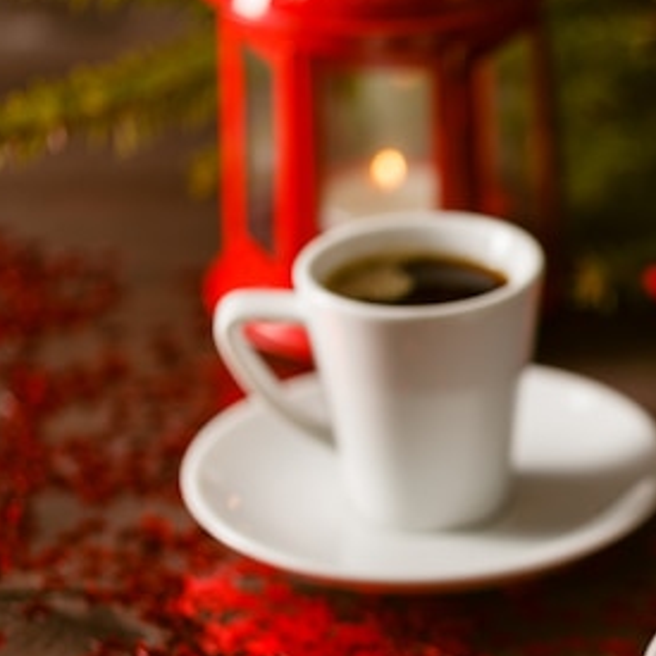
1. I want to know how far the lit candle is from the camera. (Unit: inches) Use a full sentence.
The camera's distance to the lit candle comes out to 35.1 inches.
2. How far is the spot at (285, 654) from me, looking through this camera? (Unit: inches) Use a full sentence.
From the look of it, the spot at (285, 654) is 29.8 inches from the camera.
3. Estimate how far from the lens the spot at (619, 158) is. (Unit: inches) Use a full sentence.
From the lens, the spot at (619, 158) is about 36.7 inches away.
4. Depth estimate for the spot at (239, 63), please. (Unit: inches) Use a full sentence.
In camera coordinates, the spot at (239, 63) has a depth of 34.4 inches.
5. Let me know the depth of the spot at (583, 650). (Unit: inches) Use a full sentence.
From the lens, the spot at (583, 650) is about 30.0 inches away.
